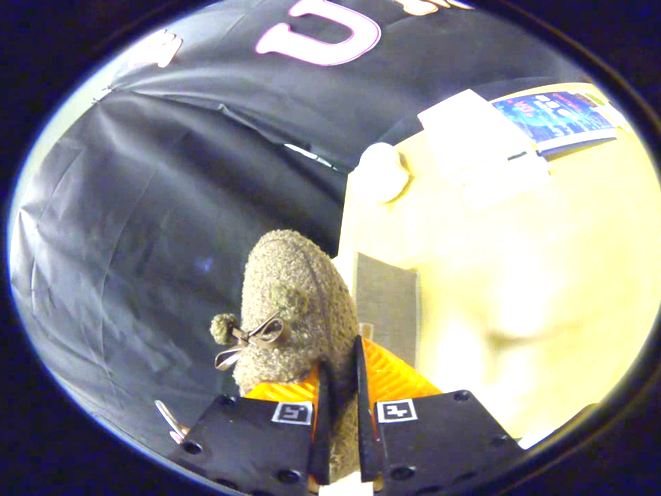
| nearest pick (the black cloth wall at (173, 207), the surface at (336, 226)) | The black cloth wall at (173, 207) |
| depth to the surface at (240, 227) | 0.62 m |
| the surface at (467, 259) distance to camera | 0.32 m |
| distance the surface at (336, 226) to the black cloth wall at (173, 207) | 0.56 m |
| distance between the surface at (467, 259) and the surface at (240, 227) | 0.58 m |
